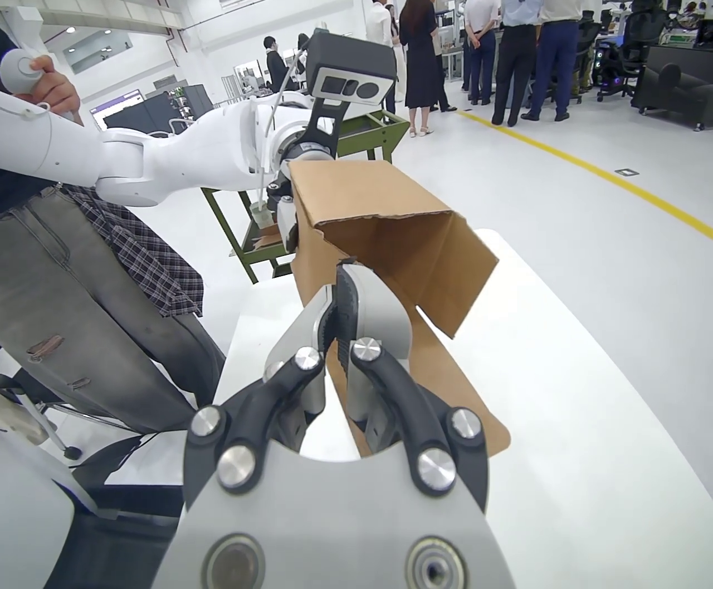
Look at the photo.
Input: Checking: how far is the table at (x=585, y=390) from my camera right now? Round it. Use a full sentence.
Output: The z-distance from the camera to the table at (x=585, y=390) is 31cm.
Input: depth from camera for the spot at (x=621, y=406)
Round it. Use a full sentence.
Output: The estimated depth of the spot at (x=621, y=406) from the camera is 28cm.
Input: how much farther is the spot at (x=196, y=91) compared to the spot at (x=370, y=411)
Round it. Use a full sentence.
Output: The depth gap between the spot at (x=370, y=411) and the farther spot at (x=196, y=91) is 397cm.
Input: Distance of the spot at (x=143, y=85) from the lens? Round it. Use a full sentence.
Output: The camera is separated from the spot at (x=143, y=85) by 426cm.
Input: Distance between the spot at (x=196, y=91) and the spot at (x=180, y=38) please
Round it. Use a full sentence.
Output: Between the spot at (x=196, y=91) and the spot at (x=180, y=38), the distance is 135cm.
Input: Looking at this photo, what's the depth of the spot at (x=144, y=28)? Round it. Use a full sentence.
Output: The depth of the spot at (x=144, y=28) is 383cm.
